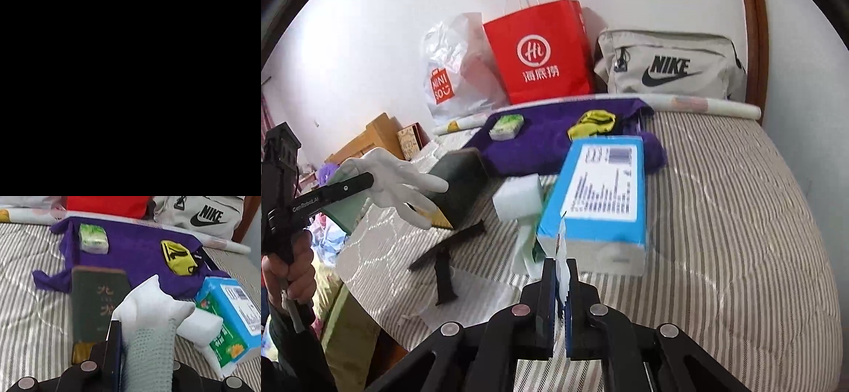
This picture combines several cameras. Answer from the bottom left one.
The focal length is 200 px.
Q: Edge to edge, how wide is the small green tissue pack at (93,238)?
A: about 0.059m
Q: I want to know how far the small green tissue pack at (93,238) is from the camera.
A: about 0.400m
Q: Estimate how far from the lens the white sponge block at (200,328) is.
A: about 0.263m
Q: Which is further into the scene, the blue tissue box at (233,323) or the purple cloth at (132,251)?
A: the purple cloth
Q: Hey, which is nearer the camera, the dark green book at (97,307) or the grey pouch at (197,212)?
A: the dark green book
